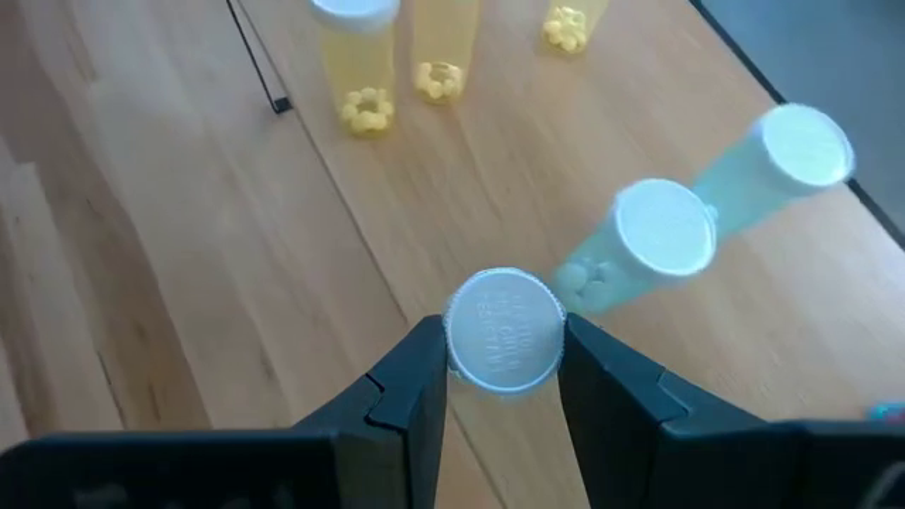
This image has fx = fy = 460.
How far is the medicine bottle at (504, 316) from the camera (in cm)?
9.5
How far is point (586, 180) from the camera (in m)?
0.195
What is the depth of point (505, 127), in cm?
19.8
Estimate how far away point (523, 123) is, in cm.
20.0
